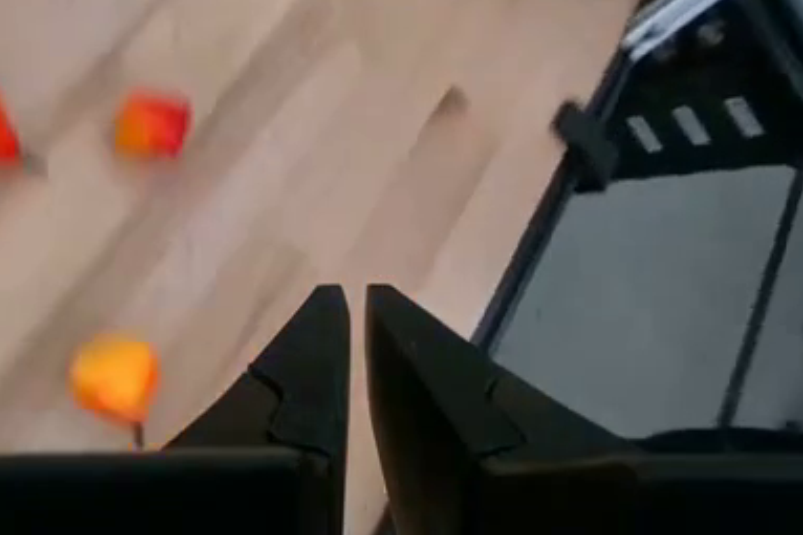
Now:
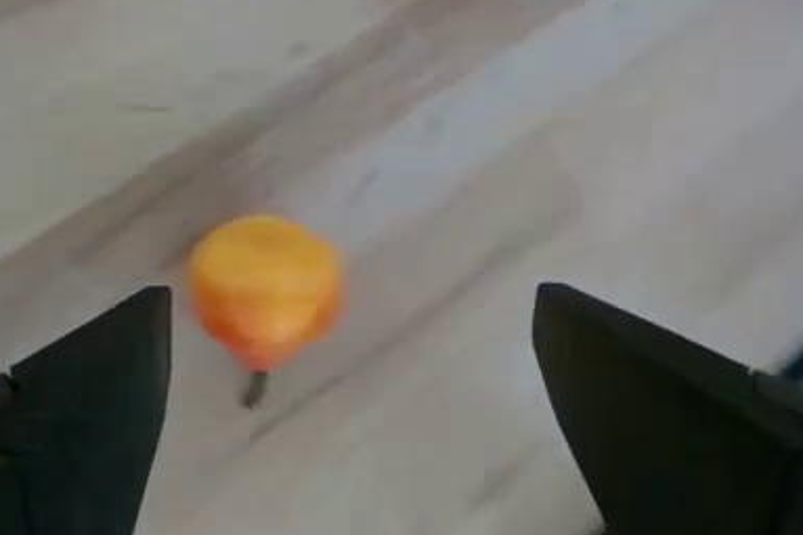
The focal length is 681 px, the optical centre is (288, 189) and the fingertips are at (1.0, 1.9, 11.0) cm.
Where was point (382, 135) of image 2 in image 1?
[159, 264]
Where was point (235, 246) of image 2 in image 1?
[86, 360]
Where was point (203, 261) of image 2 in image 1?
[74, 372]
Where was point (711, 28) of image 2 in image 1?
[342, 122]
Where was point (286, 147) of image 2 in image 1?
[100, 295]
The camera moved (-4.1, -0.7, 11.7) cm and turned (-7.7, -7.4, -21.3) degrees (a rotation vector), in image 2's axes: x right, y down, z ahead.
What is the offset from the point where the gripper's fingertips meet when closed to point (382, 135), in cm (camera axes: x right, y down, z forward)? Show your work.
In image 1: (159, 264)
Lens distortion: small
Corrected for the turn = (159, 264) rotated by (7.7, 7.4, 21.3) degrees = (245, 139)
Parallax in x = 245 - 382 = -137 px
Pixels from centre = 245 - 288 = -43 px
Depth = (focal length · move right - pixels from centre · move ahead) / parallax = (681 · (-4.1) - (-43) · 11.7) / (-137) = (-2792.1 - (-503.1)) / (-137) = -2289 / (-137) = 16.7 cm
Right of the camera = (x - centre x) · depth / focal length = (382 - 288) · 16.7 / 681 = 2.3 cm
Down from the camera = (y - centre y) · depth / focal length = (135 - 189) · 16.7 / 681 = -1.3 cm
From the fingertips = (right, down, depth) - fingertips = (2.3, -1.3, 16.7) - (1.0, 1.9, 11.0) = (1.3, -3.2, 5.7) cm
Between the fingers? no
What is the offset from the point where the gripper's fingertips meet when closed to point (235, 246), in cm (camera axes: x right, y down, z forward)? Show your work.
In image 1: (86, 360)
Lens distortion: small
Corrected for the turn = (86, 360) rotated by (7.7, 7.4, 21.3) degrees = (150, 199)
Parallax in x = 150 - 235 = -85 px
Pixels from centre = 150 - 288 = -138 px
Depth = (focal length · move right - pixels from centre · move ahead) / parallax = (681 · (-4.1) - (-138) · 11.7) / (-85) = (-2792.1 - (-1614.6)) / (-85) = -1177.5 / (-85) = 13.9 cm
Right of the camera = (x - centre x) · depth / focal length = (235 - 288) · 13.9 / 681 = -1.1 cm
Down from the camera = (y - centre y) · depth / focal length = (246 - 189) · 13.9 / 681 = 1.2 cm
From the fingertips = (right, down, depth) - fingertips = (-1.1, 1.2, 13.9) - (1.0, 1.9, 11.0) = (-2.1, -0.7, 2.9) cm
Between the fingers? no
